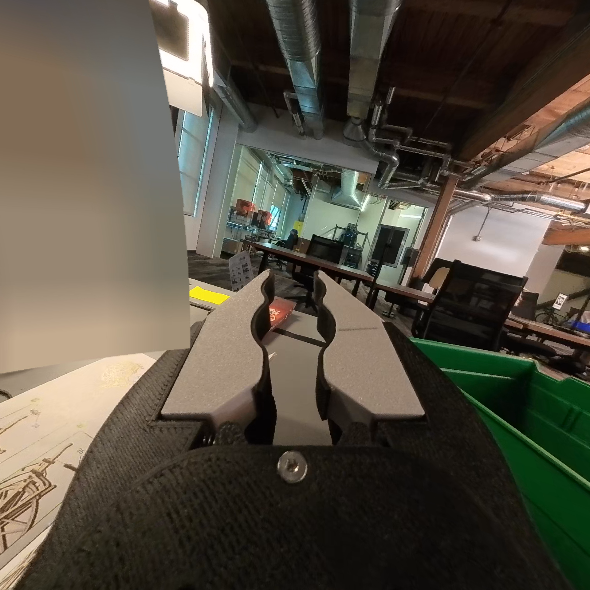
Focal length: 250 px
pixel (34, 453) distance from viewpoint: 0.14 metres
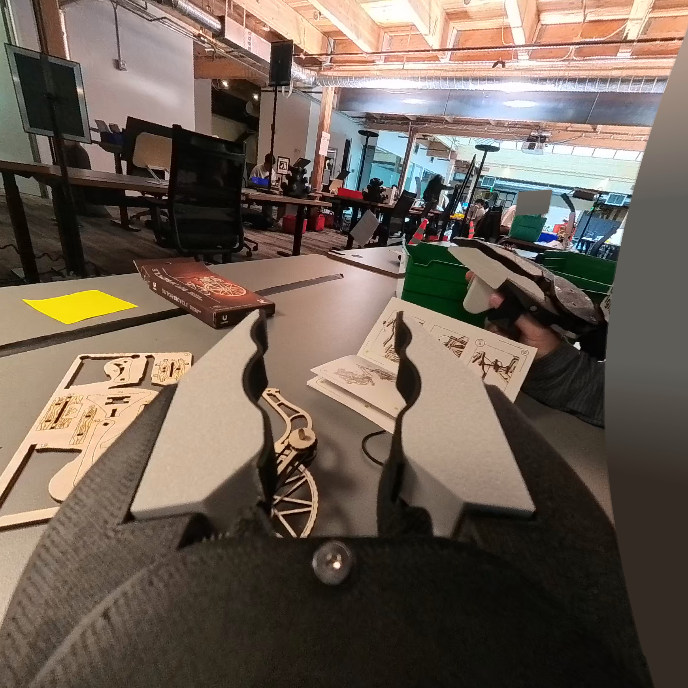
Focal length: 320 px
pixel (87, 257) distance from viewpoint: 2.61 metres
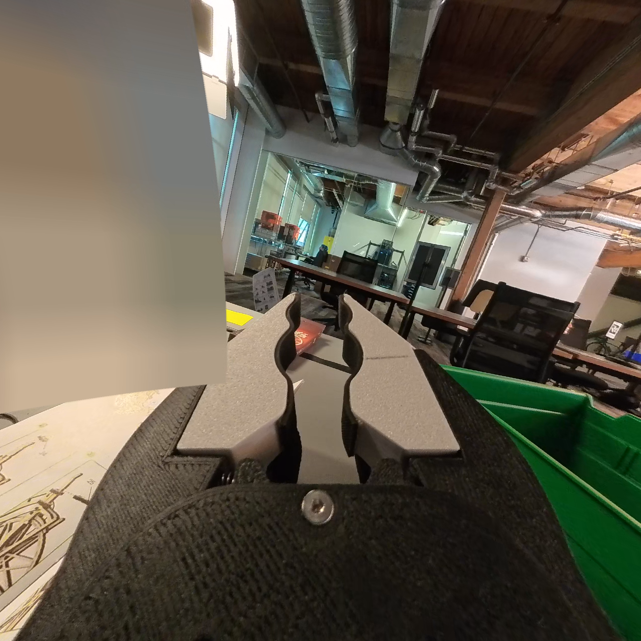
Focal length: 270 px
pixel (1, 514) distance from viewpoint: 0.12 metres
